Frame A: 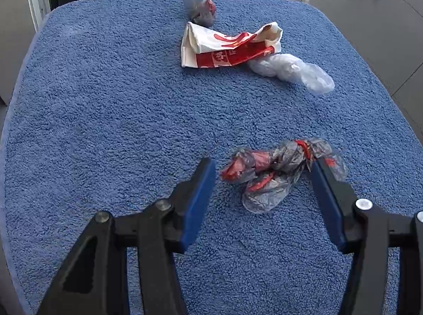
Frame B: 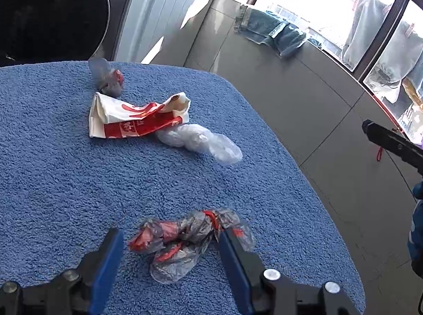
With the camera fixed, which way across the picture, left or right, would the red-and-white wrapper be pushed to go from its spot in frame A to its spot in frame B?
left

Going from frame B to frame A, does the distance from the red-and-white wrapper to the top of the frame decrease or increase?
decrease

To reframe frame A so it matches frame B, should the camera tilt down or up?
up

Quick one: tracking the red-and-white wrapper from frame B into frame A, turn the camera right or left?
right

